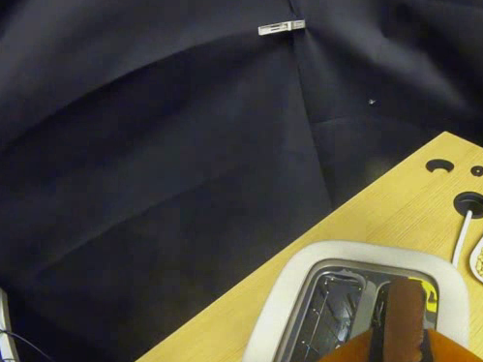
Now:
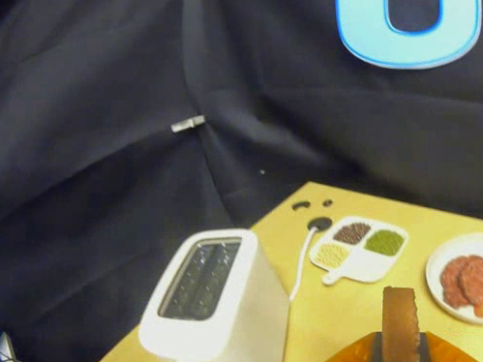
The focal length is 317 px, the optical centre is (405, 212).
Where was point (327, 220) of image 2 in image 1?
[482, 200]
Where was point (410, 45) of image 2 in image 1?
out of view
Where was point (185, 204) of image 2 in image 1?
[259, 129]
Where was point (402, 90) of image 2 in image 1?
out of view
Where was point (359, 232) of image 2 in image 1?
out of view
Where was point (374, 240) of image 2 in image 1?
out of view
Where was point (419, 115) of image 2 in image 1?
out of view
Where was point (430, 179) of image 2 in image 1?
out of view
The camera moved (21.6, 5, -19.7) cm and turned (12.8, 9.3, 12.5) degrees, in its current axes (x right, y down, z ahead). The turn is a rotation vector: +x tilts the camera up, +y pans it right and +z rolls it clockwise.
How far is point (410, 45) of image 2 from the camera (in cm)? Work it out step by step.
Same point in image 1: out of view, so can't triangulate
Estimated depth ≈ 50.4 cm
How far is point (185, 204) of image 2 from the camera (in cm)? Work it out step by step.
Same point in image 1: (259, 129)
Lens distortion: too large to triangulate
Estimated depth ≈ 82.3 cm
